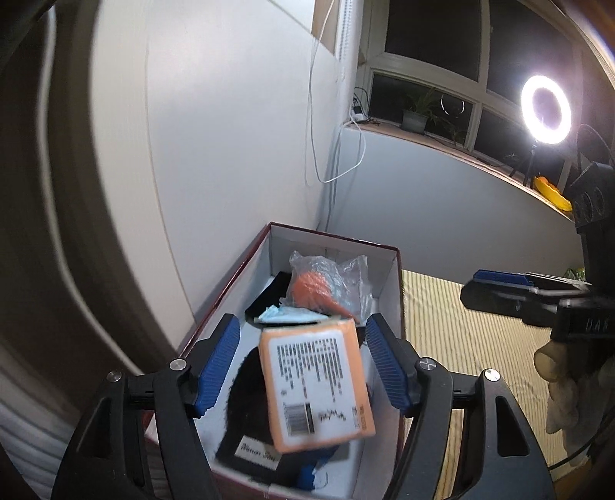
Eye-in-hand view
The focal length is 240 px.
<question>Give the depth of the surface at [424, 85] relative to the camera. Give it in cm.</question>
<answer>about 95.6 centimeters</answer>
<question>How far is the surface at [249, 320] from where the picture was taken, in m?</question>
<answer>about 0.312 meters</answer>
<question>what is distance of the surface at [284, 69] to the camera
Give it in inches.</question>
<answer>about 9.0 inches</answer>
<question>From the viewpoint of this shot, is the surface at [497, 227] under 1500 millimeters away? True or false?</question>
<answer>true</answer>
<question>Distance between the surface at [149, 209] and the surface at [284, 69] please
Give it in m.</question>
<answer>about 0.245 meters</answer>
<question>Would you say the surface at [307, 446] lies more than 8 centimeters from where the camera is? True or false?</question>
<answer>true</answer>
